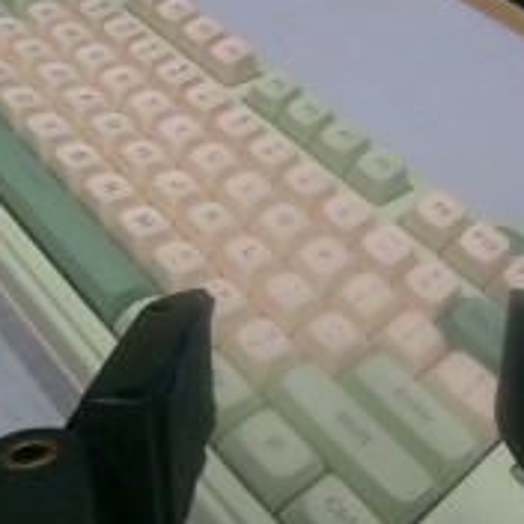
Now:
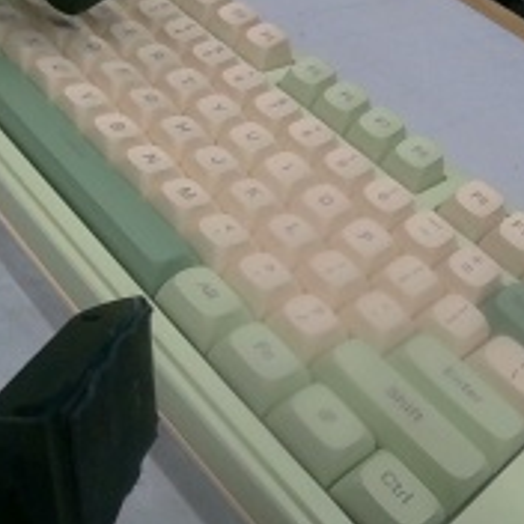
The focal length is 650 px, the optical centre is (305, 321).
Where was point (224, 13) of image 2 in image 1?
[191, 29]
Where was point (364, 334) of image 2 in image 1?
[317, 358]
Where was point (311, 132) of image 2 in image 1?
[272, 150]
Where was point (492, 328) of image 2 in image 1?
[448, 345]
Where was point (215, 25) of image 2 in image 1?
[182, 42]
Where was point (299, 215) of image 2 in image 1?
[257, 238]
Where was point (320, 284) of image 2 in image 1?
[274, 308]
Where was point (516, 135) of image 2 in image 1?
[497, 131]
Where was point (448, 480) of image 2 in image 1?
[393, 504]
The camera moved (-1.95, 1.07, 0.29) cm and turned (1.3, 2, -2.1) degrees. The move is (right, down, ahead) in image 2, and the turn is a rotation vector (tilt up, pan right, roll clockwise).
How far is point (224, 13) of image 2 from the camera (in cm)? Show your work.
Same point in image 1: (191, 29)
Lens distortion: small
Without the rotation = (191, 29) rotated by (-1.3, -2, 2.1) degrees = (179, 40)
Shift in x = 179 - 224 = -45 px
Pixels from centre = 179 - 305 = -126 px
Depth = (focal length * move right - pixels from centre * move ahead) / shift = (650 * (-1.95) - (-126) * 0.29) / (-45) = (-1267.5 - (-36.54)) / (-45) = -1230.96 / (-45) = 27.4 cm
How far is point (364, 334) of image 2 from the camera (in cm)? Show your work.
Same point in image 1: (317, 358)
Lens distortion: small
Without the rotation = (317, 358) rotated by (-1.3, -2, 2.1) degrees = (293, 373)
Shift in x = 293 - 364 = -71 px
Pixels from centre = 293 - 305 = -12 px
Depth = (focal length * move right - pixels from centre * move ahead) / shift = (650 * (-1.95) - (-12) * 0.29) / (-71) = (-1267.5 - (-3.48)) / (-71) = -1264.02 / (-71) = 17.8 cm
